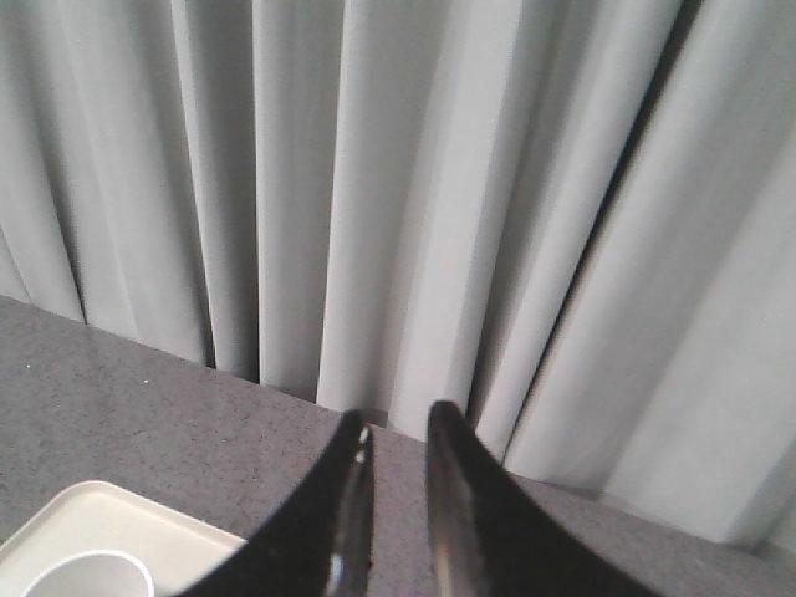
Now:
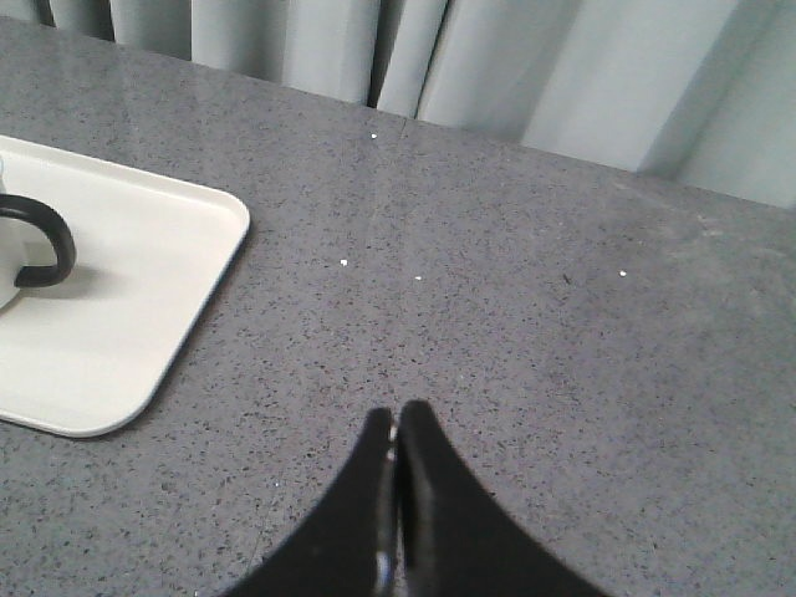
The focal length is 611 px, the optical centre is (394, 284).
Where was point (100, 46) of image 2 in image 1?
[245, 389]
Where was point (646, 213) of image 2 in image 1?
out of view
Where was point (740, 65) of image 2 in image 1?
out of view
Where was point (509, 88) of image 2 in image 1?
[588, 452]
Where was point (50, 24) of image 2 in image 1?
[211, 362]
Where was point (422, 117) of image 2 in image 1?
[508, 466]
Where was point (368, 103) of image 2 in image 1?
hidden
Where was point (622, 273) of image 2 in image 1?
out of view
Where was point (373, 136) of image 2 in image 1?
hidden
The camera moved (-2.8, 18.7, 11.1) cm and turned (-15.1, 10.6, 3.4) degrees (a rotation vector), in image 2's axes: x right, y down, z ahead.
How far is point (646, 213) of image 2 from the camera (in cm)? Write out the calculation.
Match in image 1: out of view, so can't triangulate
Estimated depth ~ 58.3 cm
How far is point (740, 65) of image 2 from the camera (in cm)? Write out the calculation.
Match in image 1: out of view, so can't triangulate
Estimated depth ~ 56.3 cm
